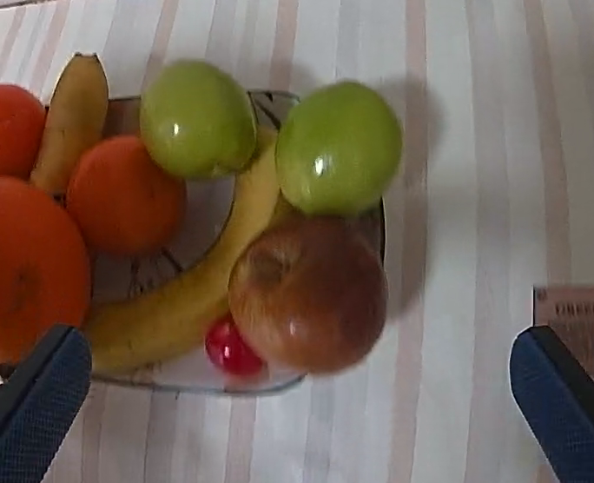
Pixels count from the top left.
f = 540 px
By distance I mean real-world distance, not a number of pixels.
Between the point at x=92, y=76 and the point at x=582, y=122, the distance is 27.9 cm.
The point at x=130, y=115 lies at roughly 29.1 cm from the camera.
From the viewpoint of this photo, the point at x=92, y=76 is 27.1 cm away.
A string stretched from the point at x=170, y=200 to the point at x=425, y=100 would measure 15.2 cm.
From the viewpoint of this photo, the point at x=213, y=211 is 28.4 cm away.
